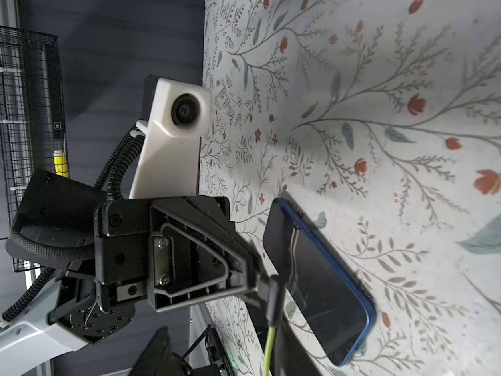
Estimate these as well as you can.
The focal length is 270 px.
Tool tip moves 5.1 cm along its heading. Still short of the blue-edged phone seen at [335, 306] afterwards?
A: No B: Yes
B
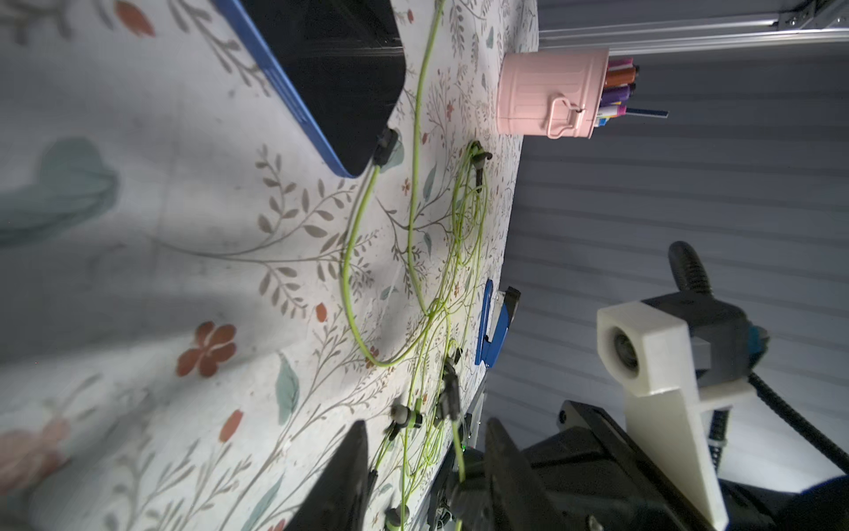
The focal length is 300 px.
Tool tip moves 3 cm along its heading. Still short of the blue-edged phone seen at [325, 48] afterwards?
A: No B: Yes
B
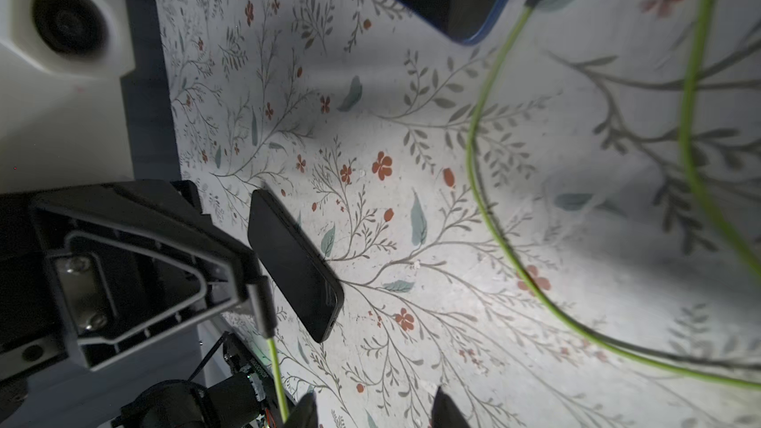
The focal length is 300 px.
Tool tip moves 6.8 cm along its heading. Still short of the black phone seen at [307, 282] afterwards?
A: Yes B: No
A
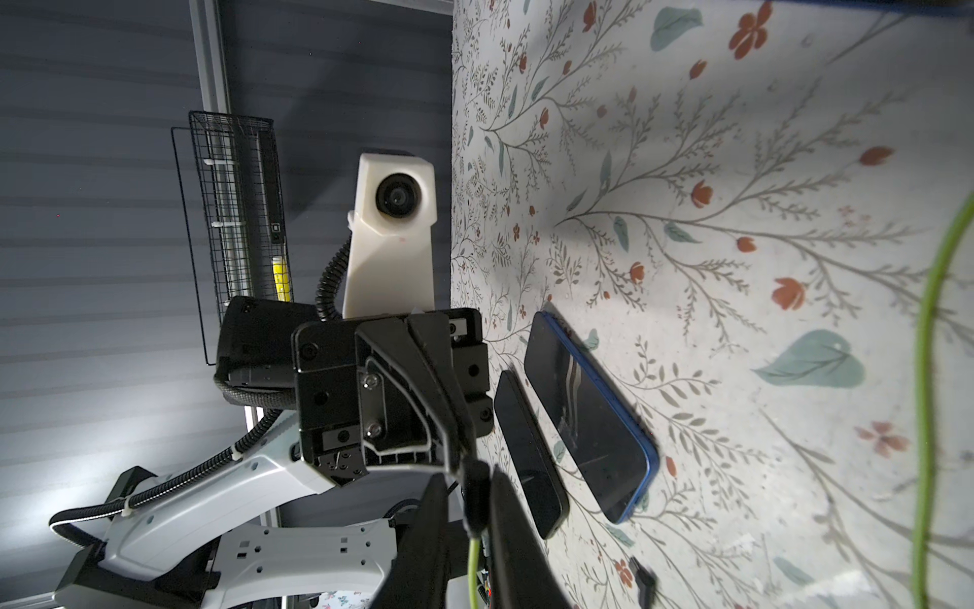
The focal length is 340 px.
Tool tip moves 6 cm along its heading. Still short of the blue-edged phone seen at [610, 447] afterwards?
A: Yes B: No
A
